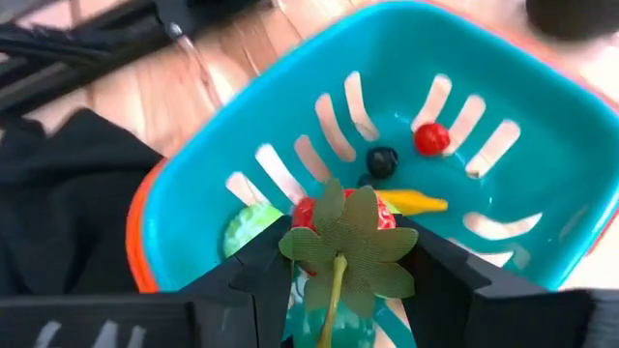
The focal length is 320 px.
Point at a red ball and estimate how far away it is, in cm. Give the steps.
Location: (432, 137)
Opposite edges: (414, 139), (450, 139)
Size in the image = 450 - 414 = 36 px
Physical size: about 2.5 cm
Distance = focal length * physical size / size in the image = 320 * 2.5 / 36 = 22.2 cm
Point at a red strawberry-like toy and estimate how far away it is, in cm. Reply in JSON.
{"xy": [309, 215], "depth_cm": 9.0}
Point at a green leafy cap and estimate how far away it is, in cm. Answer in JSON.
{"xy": [353, 237], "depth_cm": 8.4}
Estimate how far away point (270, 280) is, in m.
0.071
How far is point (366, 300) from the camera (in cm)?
8.9
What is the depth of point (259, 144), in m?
0.201
